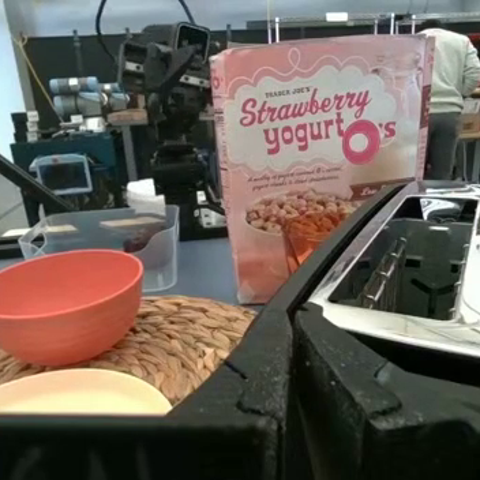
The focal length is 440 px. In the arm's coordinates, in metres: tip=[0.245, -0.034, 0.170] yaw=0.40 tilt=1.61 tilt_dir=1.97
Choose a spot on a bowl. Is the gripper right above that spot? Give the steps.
Bowl: at (22, 304)
Where the gripper would land: below the image
Offset right in the image ~ -0.240 m
Offset up in the image ~ 0.293 m
Image right, in the arm's axes = (cos(yaw), sin(yaw)) = (cos(0.40), sin(0.40)) = (0.921, 0.389)
Image up, in the arm's axes = (-sin(yaw), cos(yaw)) = (-0.389, 0.921)
Move = offset right * image right + offset up * image up = -0.240 * (0.921, 0.389) + 0.293 * (-0.389, 0.921) = (-0.335, 0.176) m
New position = tip + move = (0.245, -0.034) + (-0.335, 0.176) = (-0.090, 0.142) m
Length of the move = sqrt((-0.335)**2 + 0.176**2) = 0.378 m
Lined up (within 0.02 m)? 0.378 >= 0.02, so no
